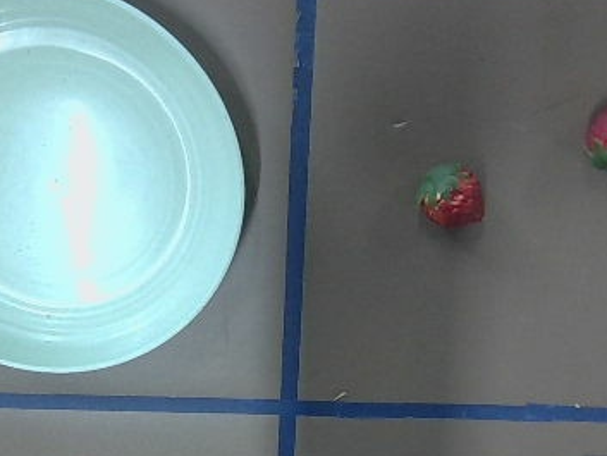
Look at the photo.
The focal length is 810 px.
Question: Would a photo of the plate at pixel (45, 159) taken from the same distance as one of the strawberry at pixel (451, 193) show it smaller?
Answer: no

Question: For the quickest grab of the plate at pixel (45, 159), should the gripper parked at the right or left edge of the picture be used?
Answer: left

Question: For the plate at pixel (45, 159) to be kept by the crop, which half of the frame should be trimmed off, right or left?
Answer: right

